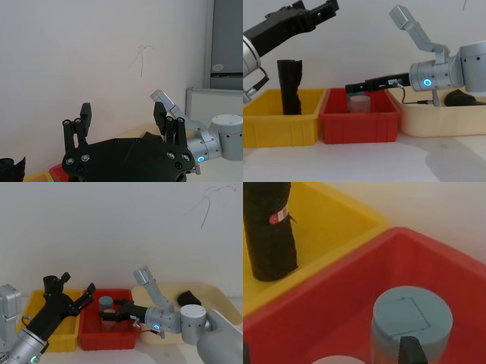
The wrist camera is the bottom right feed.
Input: Looking at this photo, what's the depth of point [372, 355]? I need it in metres. Round it. Number only.
Output: 0.25
Input: what's the real distance the small white-and-red label at pixel [283, 214] to the grey-blue cylinder at pixel [411, 324]
I need it in metres. Round it. Number only.
Output: 0.16
Input: So how far is point [372, 355] from point [442, 360]? I need it in metres. Round it. Number only.
Output: 0.08
Input: Which has the lower depth value, the small white-and-red label at pixel [283, 214] or the grey-blue cylinder at pixel [411, 324]?
Output: grey-blue cylinder
Input: Depth estimate for point [257, 278], please. I need it in metres. Round it. Number only.
Output: 0.37
